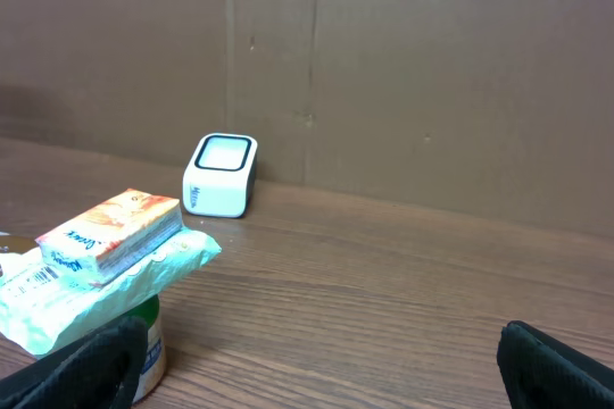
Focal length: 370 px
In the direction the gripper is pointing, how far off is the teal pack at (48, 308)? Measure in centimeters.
8.9 cm or so.
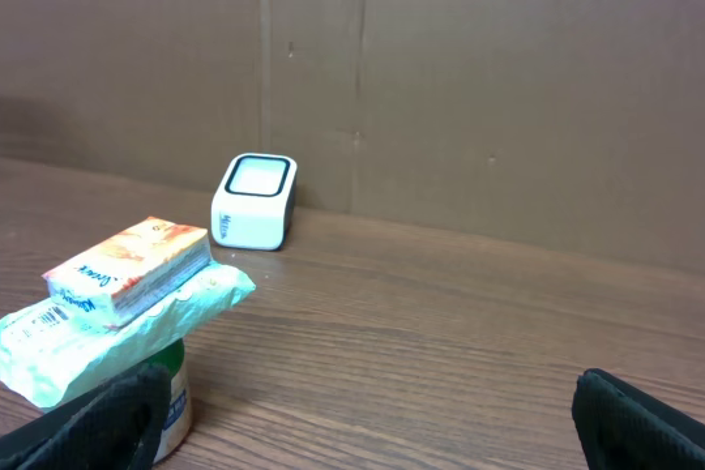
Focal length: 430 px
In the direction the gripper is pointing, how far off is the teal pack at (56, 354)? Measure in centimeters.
8.9 cm or so.
